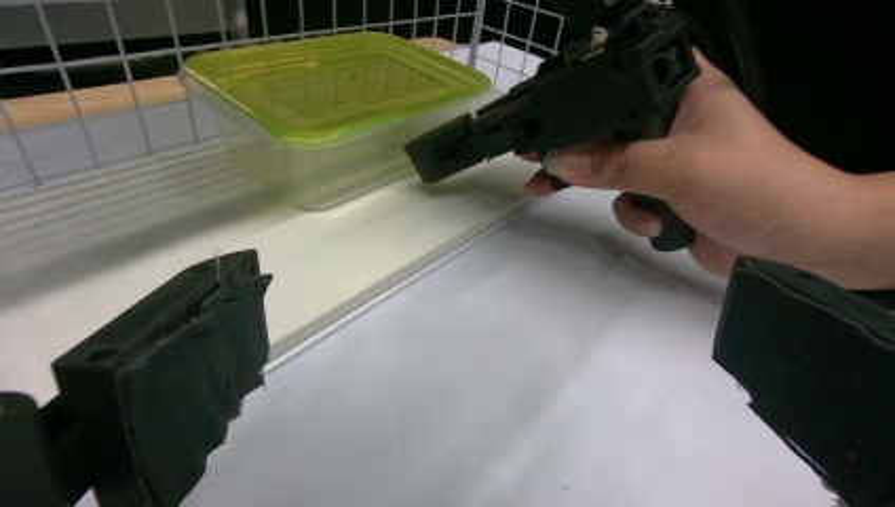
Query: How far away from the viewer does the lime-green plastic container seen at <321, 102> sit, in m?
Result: 0.302 meters.
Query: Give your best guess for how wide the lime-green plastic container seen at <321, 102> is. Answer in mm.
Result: 136 millimeters.
